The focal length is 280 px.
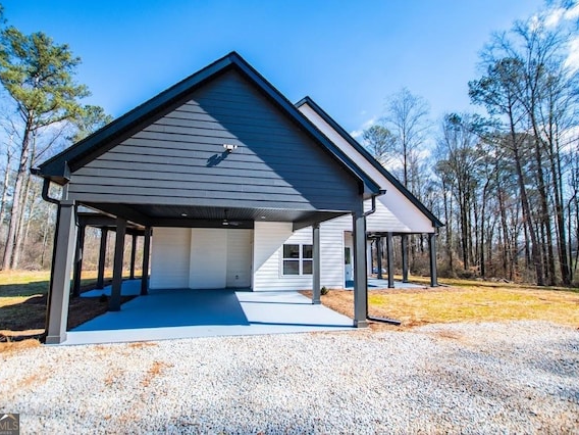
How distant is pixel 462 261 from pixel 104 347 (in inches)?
876

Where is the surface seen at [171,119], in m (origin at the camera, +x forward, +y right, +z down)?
(5.69, -2.41, -1.99)

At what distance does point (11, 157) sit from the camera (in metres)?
18.3

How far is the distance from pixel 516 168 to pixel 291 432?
2049cm

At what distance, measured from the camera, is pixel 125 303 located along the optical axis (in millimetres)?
8494

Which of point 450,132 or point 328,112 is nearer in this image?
point 328,112

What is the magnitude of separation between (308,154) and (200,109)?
2.50 meters

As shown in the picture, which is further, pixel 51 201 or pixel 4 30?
pixel 4 30

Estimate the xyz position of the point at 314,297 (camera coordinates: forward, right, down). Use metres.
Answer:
(8.94, 0.77, 2.52)

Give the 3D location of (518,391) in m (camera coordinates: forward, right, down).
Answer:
(3.56, 2.80, 2.13)

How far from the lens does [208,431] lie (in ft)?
8.51

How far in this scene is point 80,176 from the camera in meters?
5.09

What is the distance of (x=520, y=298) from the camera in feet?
35.3

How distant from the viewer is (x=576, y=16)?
492 inches

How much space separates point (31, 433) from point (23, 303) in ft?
25.6

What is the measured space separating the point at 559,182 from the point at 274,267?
17.2m

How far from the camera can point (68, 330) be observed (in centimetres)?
562

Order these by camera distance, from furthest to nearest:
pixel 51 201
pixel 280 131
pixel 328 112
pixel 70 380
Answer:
pixel 328 112
pixel 280 131
pixel 51 201
pixel 70 380

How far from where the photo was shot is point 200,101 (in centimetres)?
593

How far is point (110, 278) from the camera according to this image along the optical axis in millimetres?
15296

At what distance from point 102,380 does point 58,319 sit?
2.06 m

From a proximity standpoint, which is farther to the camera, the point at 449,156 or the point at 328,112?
the point at 449,156

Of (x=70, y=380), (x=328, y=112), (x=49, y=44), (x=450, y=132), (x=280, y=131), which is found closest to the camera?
(x=70, y=380)
